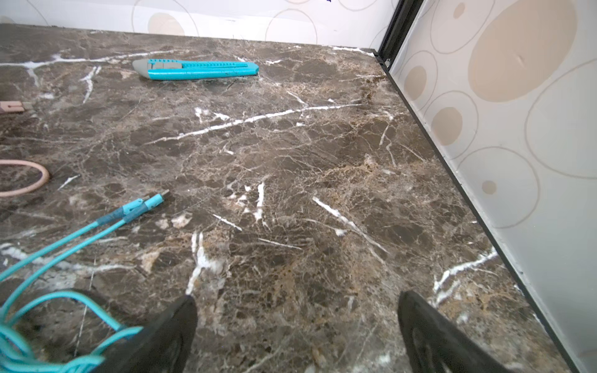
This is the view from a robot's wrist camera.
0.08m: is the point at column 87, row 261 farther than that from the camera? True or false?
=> True.
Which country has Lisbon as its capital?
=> Portugal
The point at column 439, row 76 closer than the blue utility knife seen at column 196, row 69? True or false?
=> False.
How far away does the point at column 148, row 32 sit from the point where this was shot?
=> 0.36m.
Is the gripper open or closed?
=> It is open.
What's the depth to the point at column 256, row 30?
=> 0.39m.
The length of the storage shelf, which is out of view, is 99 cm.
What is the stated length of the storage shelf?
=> 99 cm
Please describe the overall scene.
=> A brown, marble-patterned surface with white veins is bordered by pale panels decorated with circles. A teal utility knife lies near the back, while a teal cable and part of a pink one lie on the left. Two dark gripper fingers are visible at the bottom edge.
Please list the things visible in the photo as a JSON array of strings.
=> ["teal utility knife", "teal cable", "pink cable", "brown marble-patterned surface", "pale panels with circle patterns", "dark gripper fingers"]
